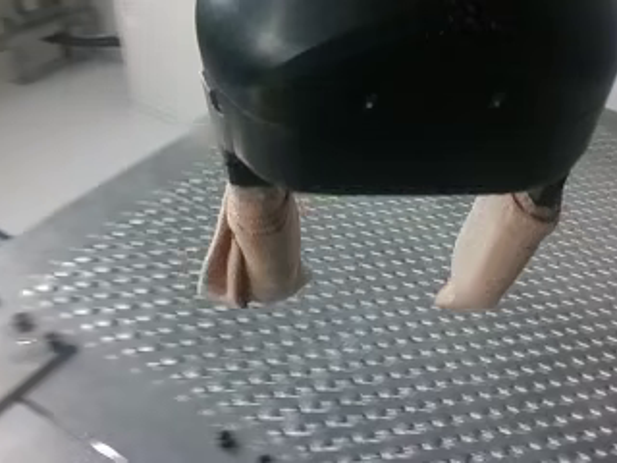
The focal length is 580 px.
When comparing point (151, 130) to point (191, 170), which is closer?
point (191, 170)

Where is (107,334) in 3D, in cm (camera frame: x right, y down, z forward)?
(-14.2, 7.3, 42.4)

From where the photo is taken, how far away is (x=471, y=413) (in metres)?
0.389

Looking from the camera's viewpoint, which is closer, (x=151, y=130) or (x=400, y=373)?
(x=400, y=373)

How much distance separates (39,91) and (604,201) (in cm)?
192.3

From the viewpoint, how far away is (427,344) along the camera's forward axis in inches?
17.10

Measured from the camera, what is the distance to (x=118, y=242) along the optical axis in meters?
0.501

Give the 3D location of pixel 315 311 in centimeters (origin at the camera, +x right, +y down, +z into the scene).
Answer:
(0.5, 6.2, 45.5)

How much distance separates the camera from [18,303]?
1.446ft

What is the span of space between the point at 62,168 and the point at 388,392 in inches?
60.46

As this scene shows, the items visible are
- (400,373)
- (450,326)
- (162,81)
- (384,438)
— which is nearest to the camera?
(384,438)

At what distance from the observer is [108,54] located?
2283mm

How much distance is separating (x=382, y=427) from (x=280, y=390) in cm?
7.3

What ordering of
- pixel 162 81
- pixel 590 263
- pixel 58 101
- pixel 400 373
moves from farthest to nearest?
pixel 58 101, pixel 162 81, pixel 590 263, pixel 400 373

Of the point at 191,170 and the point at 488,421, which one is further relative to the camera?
the point at 191,170

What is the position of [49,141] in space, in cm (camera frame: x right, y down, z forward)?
(-76.9, -26.5, 181.3)

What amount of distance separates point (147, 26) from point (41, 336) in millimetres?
1542

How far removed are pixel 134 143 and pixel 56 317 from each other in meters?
1.473

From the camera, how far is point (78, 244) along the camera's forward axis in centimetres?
49.5

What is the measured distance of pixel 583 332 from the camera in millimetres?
455

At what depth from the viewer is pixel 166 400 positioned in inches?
15.17

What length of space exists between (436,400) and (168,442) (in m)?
0.177

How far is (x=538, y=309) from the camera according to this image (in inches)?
18.60
